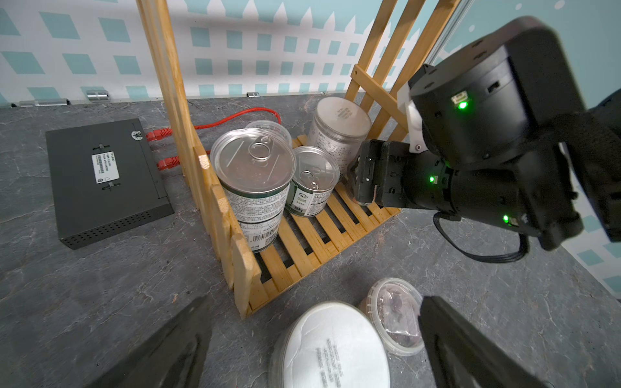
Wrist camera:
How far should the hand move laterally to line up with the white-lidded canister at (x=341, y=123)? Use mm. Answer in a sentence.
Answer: Lining my fingers up with the white-lidded canister at (x=341, y=123) takes a sideways move of 40 mm right.
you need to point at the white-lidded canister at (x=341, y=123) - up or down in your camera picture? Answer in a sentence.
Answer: Per the wrist feed, pointing the jaws at the white-lidded canister at (x=341, y=123) needs a move up.
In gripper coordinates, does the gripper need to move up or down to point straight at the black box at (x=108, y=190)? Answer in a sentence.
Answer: To aim directly at the black box at (x=108, y=190), the end effector must shift, in its own frame, down.
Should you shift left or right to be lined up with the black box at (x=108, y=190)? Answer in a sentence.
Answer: To bring the tool in line with the black box, nudge it left.
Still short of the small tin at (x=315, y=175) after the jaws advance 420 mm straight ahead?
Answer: Nope
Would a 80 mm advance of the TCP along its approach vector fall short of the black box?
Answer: Yep
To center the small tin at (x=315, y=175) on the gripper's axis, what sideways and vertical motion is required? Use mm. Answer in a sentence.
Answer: In the gripper frame, pointing the fingers straight at the small tin at (x=315, y=175) calls for a shift of 3 mm right and 28 mm down.
